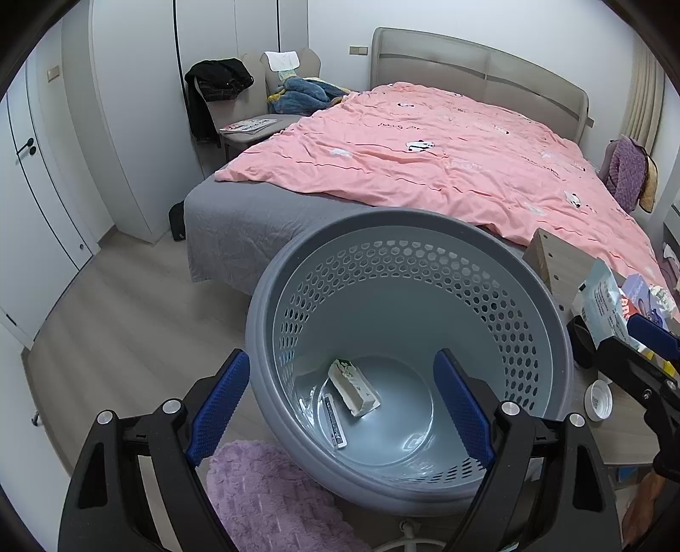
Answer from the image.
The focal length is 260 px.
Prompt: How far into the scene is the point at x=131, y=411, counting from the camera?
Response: 65.2 cm

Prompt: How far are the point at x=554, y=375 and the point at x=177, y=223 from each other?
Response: 156.2 cm

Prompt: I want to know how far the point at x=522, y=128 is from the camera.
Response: 119.5 cm

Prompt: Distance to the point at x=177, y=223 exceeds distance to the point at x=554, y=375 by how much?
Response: 104.1 cm

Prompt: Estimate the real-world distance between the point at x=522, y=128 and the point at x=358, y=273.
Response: 185.3 cm

